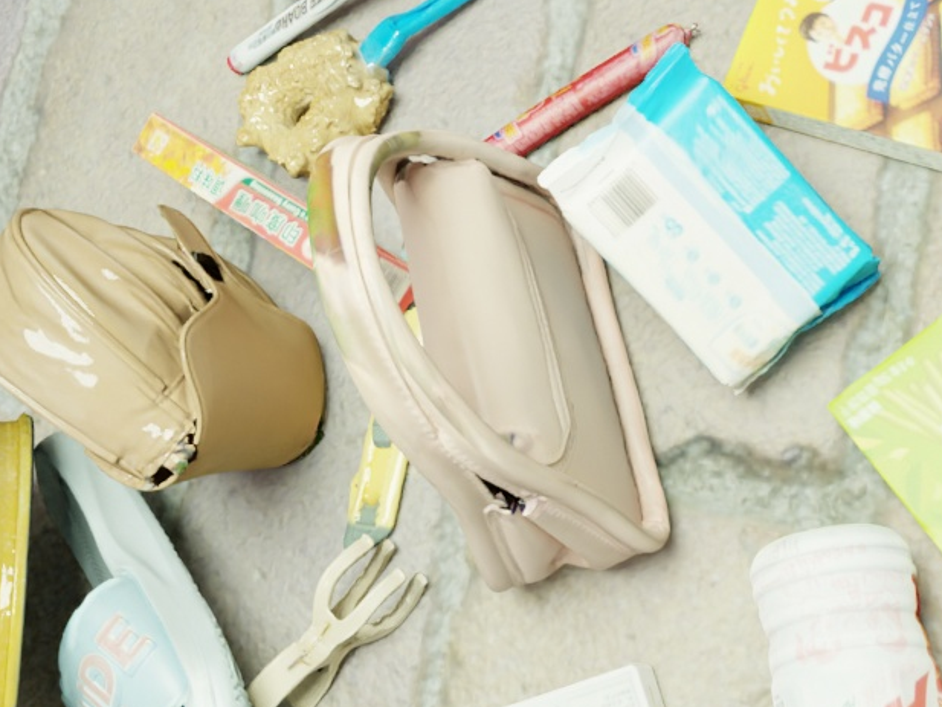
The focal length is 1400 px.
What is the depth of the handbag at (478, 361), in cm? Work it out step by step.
Edge pixels: (414, 130), (540, 583)
Actual size across the line of sight ≈ 19.7 cm
Size in pixels = sqrt((540 - 414)^2 + (583 - 130)^2) = 470 px
Distance from the camera = focal length * actual size / size in pixels = 1400 * 19.7 / 470 = 58.7 cm
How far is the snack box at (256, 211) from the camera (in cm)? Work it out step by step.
Edge pixels: (138, 134), (413, 300)
Actual size across the line of sight ≈ 16.8 cm
Size in pixels = sqrt((413 - 138)^2 + (300 - 134)^2) = 321 px
Distance from the camera = focal length * actual size / size in pixels = 1400 * 16.8 / 321 = 73.3 cm
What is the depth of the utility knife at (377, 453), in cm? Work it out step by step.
Edge pixels: (410, 283), (359, 539)
Actual size across the line of sight ≈ 13.6 cm
Size in pixels = sqrt((410 - 359)^2 + (539 - 283)^2) = 261 px
Distance from the camera = focal length * actual size / size in pixels = 1400 * 13.6 / 261 = 73.0 cm
